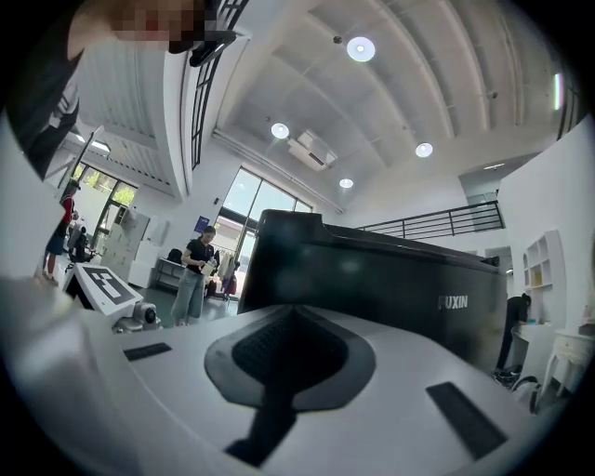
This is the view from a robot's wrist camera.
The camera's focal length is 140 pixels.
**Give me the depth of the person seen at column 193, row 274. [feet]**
Approximately 5.2 feet.

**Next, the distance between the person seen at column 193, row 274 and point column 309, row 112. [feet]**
They're about 17.9 feet apart.

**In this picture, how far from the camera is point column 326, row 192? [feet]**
I'd estimate 21.5 feet.

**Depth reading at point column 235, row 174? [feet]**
That's 14.6 feet.

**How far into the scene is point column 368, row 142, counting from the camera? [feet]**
The camera is 13.9 feet from point column 368, row 142.

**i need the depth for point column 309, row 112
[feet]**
The camera is 12.4 feet from point column 309, row 112.

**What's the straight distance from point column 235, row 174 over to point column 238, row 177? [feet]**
Roughly 1.0 feet in a straight line.

